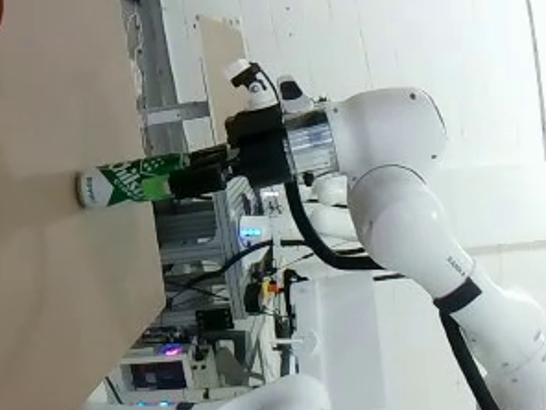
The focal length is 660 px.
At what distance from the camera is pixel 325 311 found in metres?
2.79

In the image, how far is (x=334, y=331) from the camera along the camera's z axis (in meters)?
2.75

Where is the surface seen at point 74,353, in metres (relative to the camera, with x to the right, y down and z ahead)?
(-0.223, 0.166, 0.714)

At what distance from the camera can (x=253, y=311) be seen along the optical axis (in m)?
2.88

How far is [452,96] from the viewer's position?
14.485ft

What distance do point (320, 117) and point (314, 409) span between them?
0.44m

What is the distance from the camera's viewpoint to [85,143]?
2.662 feet

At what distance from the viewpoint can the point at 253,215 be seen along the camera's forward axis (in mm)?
2835

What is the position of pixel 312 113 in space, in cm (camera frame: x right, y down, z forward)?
(4.4, -10.0, 72.1)

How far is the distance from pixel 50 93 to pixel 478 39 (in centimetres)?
410.7

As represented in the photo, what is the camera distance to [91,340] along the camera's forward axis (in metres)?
0.77

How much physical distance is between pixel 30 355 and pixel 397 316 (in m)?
3.92

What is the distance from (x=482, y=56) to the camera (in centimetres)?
434.2

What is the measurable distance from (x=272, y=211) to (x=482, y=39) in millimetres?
2312

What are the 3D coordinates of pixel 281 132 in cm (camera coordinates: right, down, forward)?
(1.0, -7.8, 71.1)

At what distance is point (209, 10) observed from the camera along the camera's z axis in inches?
185.69

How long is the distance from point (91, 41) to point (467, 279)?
56.9 cm

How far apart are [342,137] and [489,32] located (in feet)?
13.22
